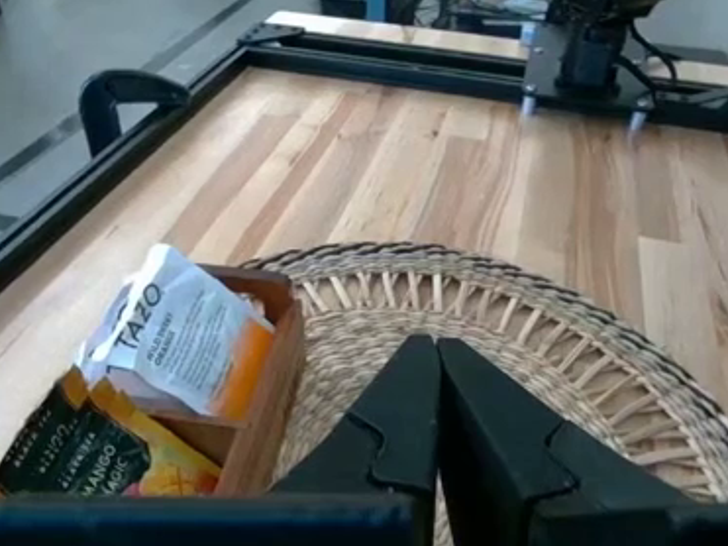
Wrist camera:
Give me the range from the camera to the spot at pixel (358, 462). Round it.
around 6 cm
Need the closer of the spot at pixel (303, 156) and the spot at pixel (67, 59) to the camera.
the spot at pixel (303, 156)
Depth estimate for the spot at pixel (644, 452), please. Round it.
around 32 cm
Looking from the camera, how much further away is the spot at pixel (373, 8) than the spot at pixel (189, 162)? Round it.
around 143 cm
Any idea how far the spot at pixel (67, 59) is from the spot at pixel (114, 28)? Round it.
around 41 cm
From this vantage point, how far off is the spot at pixel (114, 28)? Round it.
around 334 cm
